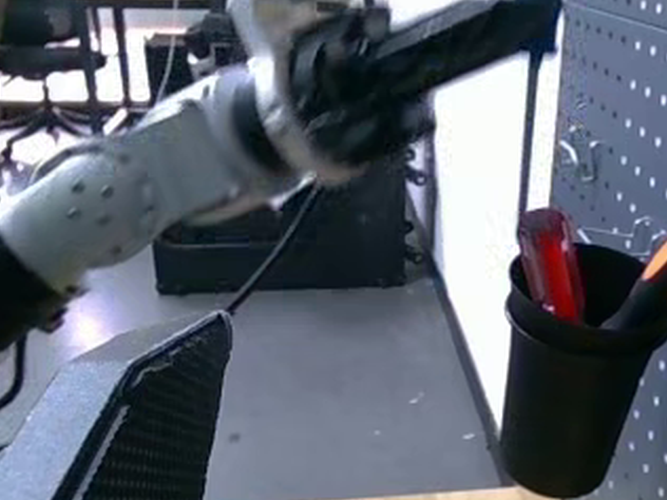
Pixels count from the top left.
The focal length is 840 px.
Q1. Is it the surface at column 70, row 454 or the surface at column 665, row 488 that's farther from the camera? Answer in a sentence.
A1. Between the surface at column 70, row 454 and the surface at column 665, row 488, the object deeper in the scene is the surface at column 665, row 488.

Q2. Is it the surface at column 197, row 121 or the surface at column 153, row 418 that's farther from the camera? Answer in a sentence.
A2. Between the surface at column 197, row 121 and the surface at column 153, row 418, the object deeper in the scene is the surface at column 197, row 121.

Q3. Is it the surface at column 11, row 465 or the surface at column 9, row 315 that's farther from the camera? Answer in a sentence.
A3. Between the surface at column 11, row 465 and the surface at column 9, row 315, the object deeper in the scene is the surface at column 9, row 315.

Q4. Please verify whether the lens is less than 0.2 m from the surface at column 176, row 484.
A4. Yes

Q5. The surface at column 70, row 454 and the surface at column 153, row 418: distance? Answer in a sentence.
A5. From the surface at column 70, row 454 to the surface at column 153, row 418 it is 0.010 m.

